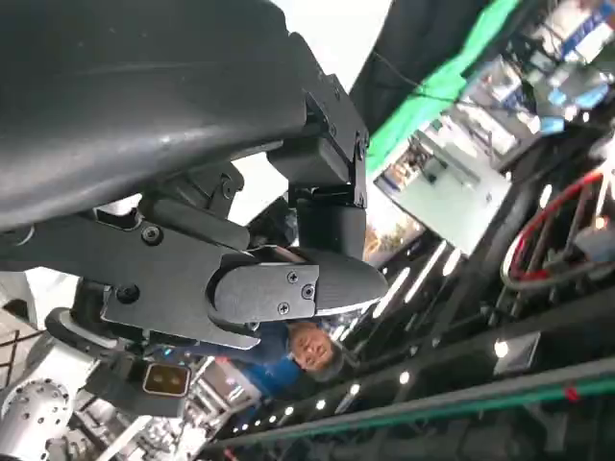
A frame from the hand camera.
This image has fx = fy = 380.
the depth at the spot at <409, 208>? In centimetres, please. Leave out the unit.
146
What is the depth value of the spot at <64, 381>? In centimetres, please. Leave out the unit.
37
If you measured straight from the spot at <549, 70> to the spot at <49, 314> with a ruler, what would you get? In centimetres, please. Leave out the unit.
124
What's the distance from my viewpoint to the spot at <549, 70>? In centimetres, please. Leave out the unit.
103
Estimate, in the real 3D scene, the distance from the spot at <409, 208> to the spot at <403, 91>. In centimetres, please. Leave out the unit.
70
